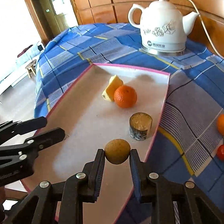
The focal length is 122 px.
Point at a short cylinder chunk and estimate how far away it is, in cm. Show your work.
Location: (140, 126)
Opposite edges: (136, 140), (142, 112)
Span in the image = √((142 − 136)² + (140 − 112)²) = 29 px
Real span ≈ 4.1 cm
Distance = focal length × real span / span in the image = 122 × 4.1 / 29 = 17.2 cm
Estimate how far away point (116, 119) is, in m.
0.206
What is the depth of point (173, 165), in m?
0.138
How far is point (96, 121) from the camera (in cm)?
21.2
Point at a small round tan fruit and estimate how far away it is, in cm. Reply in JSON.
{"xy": [117, 151], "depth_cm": 11.2}
